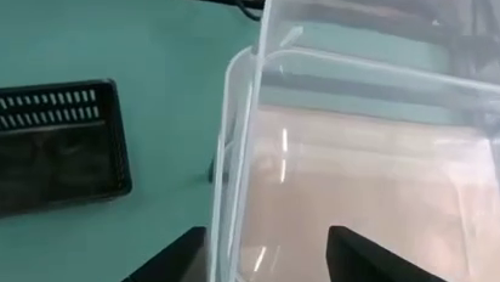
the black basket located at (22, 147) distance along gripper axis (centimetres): 26.7
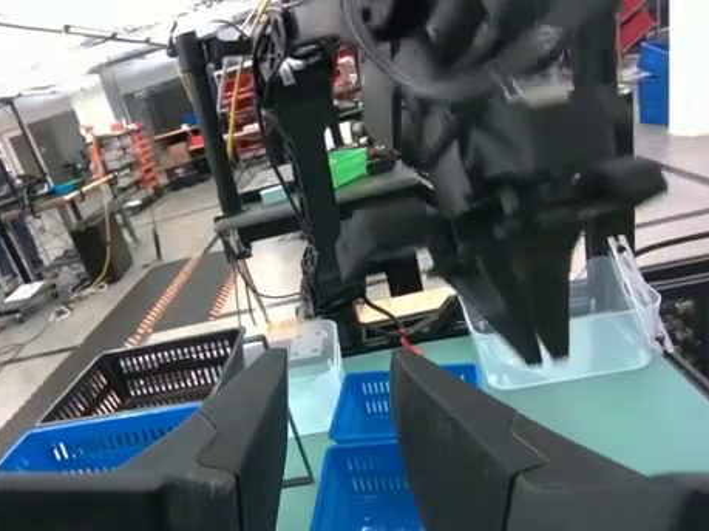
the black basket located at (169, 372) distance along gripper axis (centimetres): 32.1
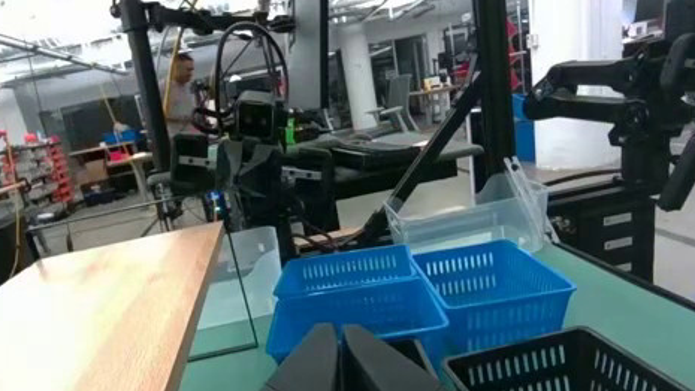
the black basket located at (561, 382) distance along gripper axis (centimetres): 23.1
